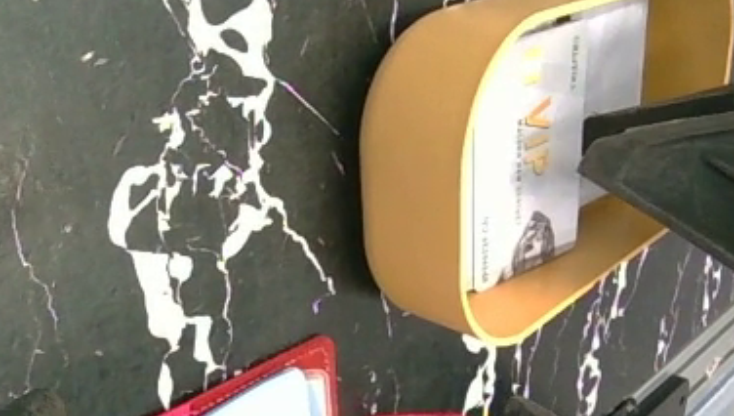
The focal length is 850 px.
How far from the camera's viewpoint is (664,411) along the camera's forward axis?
20.96 inches

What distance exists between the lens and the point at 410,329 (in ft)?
1.008

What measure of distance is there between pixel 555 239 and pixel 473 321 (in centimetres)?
8.5

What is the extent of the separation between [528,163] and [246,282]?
0.117 m

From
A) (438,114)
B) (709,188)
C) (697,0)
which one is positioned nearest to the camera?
(438,114)

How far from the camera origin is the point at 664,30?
0.366m

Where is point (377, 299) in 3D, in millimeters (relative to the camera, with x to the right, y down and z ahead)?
(3, 32, 287)

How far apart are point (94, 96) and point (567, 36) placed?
17.5 centimetres

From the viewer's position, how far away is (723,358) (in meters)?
0.620

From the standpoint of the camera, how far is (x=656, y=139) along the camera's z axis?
0.274m

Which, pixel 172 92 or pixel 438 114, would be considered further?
pixel 438 114

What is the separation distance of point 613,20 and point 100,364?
233 mm

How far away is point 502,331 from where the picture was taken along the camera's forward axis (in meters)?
0.272

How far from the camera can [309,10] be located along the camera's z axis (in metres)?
0.236

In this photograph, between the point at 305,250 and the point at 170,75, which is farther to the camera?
the point at 305,250

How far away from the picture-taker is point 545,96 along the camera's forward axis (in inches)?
11.90

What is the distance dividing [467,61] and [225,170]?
0.233 feet

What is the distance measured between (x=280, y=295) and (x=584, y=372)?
0.241 metres

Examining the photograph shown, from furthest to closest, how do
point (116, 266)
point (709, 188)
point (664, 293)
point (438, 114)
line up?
point (664, 293) → point (709, 188) → point (438, 114) → point (116, 266)

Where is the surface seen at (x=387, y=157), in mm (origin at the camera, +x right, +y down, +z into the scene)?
(5, -14, 246)

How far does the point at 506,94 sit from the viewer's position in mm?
288

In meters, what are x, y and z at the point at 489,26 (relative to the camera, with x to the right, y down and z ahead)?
(0.033, -0.049, 0.242)

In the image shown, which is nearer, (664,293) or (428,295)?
(428,295)
